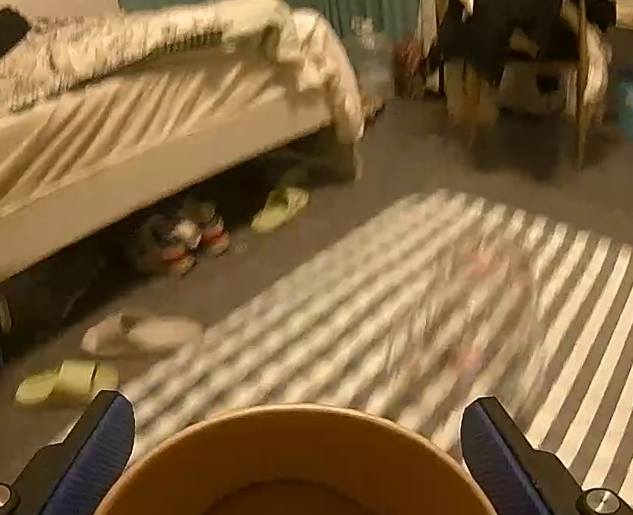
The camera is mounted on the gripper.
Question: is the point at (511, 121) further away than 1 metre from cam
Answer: Yes.

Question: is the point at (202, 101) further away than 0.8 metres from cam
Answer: Yes.

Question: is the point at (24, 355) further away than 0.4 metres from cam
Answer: Yes.

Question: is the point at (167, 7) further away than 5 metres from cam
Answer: No.

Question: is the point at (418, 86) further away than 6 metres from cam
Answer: No.

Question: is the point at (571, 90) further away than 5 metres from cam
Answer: No.

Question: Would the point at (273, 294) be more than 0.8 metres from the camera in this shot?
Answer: No.

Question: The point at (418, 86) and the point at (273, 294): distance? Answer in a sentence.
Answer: Measured point to point, the point at (418, 86) and the point at (273, 294) are 2.6 metres apart.

